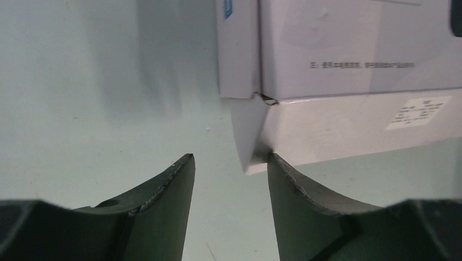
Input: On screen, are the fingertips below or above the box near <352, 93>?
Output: In the shot, the fingertips are below the box near <352, 93>.
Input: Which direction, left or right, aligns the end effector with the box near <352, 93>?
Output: Pretty sure it's right.
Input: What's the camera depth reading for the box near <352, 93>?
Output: Maybe 119 millimetres.
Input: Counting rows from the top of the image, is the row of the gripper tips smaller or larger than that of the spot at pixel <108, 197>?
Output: The row number is smaller for the gripper tips.
